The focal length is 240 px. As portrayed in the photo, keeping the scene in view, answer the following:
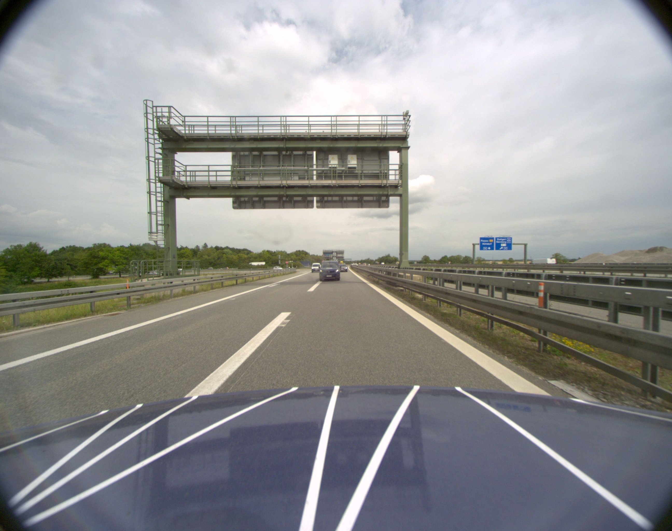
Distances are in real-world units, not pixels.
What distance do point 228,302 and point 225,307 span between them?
109 cm

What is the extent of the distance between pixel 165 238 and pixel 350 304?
12393 millimetres

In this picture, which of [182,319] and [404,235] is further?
[404,235]

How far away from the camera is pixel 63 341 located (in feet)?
18.6

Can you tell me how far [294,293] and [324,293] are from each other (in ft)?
5.98

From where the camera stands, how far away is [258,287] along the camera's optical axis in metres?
17.7

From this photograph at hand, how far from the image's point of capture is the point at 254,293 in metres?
13.8

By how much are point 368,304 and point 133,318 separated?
27.1 ft

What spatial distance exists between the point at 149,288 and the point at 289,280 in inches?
499

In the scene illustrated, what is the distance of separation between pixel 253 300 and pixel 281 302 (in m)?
1.89

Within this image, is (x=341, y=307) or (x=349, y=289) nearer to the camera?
(x=341, y=307)

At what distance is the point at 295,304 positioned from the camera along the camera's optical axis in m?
9.67

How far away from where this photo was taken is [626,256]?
72.1 meters

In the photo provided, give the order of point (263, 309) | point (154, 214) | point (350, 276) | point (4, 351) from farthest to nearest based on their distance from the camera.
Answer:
point (350, 276)
point (154, 214)
point (263, 309)
point (4, 351)

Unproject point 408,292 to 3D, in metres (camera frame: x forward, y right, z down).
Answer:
(11.62, 3.51, 1.21)

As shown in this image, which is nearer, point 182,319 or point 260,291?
point 182,319

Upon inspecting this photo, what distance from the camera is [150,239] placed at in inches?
519

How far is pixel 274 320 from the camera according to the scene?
7103 millimetres

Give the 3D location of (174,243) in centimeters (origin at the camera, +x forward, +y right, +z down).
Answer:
(1481, -1022, -157)

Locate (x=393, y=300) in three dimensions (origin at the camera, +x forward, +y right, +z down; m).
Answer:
(9.97, 2.38, 1.35)

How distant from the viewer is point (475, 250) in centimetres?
7048

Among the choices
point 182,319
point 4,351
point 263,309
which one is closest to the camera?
point 4,351

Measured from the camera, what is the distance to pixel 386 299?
10600 millimetres
